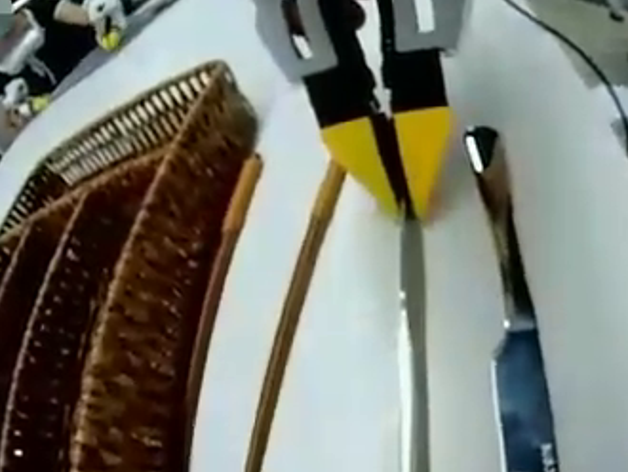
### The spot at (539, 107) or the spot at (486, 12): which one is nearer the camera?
spot at (539, 107)

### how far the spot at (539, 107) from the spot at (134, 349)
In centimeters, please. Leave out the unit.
23.1

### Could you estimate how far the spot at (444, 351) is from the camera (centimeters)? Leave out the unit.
13.3

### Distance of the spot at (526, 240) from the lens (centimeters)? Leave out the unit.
14.7

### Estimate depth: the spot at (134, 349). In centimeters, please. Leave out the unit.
14.5

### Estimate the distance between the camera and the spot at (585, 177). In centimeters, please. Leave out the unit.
15.4

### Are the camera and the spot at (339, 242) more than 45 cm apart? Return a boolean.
False

